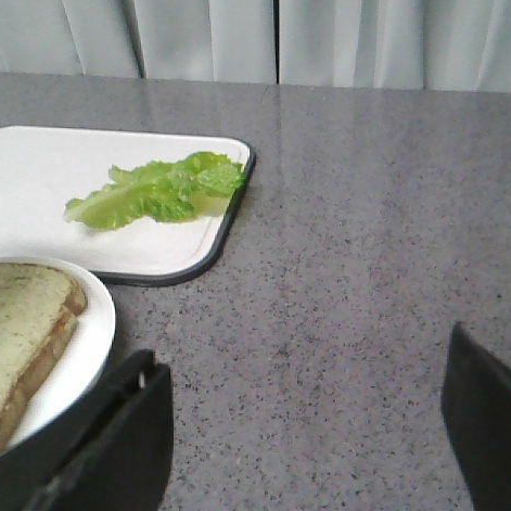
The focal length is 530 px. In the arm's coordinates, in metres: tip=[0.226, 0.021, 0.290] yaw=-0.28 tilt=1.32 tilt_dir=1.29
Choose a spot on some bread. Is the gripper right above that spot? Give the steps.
Bread: pixel (13, 310)
Where the gripper would land: below the picture
Offset right in the picture ≈ -0.193 m
Offset up in the picture ≈ 0.186 m
Picture right, in the arm's axes = (cos(yaw), sin(yaw)) = (cos(-0.28), sin(-0.28)) = (0.961, -0.276)
Picture up, in the arm's axes = (-sin(yaw), cos(yaw)) = (0.276, 0.961)
Move = offset right × picture right + offset up × picture up = -0.193 × (0.961, -0.276) + 0.186 × (0.276, 0.961) = (-0.134, 0.232) m
Goal = tip + move = (0.226, 0.021) + (-0.134, 0.232) = (0.092, 0.253) m
Length of the move = √((-0.134)² + 0.232²) = 0.268 m
Lined up (within 0.02 m)? 0.268 ≥ 0.02, so no
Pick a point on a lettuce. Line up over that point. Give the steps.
Lettuce: pixel (165, 191)
Where the gripper would land: below the picture
Offset right in the picture ≈ -0.123 m
Offset up in the picture ≈ 0.334 m
Picture right, in the arm's axes = (cos(yaw), sin(yaw)) = (cos(-0.28), sin(-0.28)) = (0.961, -0.276)
Picture up, in the arm's axes = (-sin(yaw), cos(yaw)) = (0.276, 0.961)
Move = offset right × picture right + offset up × picture up = -0.123 × (0.961, -0.276) + 0.334 × (0.276, 0.961) = (-0.026, 0.355) m
Goal = tip + move = (0.226, 0.021) + (-0.026, 0.355) = (0.200, 0.376) m
Length of the move = √((-0.026)² + 0.355²) = 0.356 m
Lined up already (within 0.02 m)? 0.356 ≥ 0.02, so no
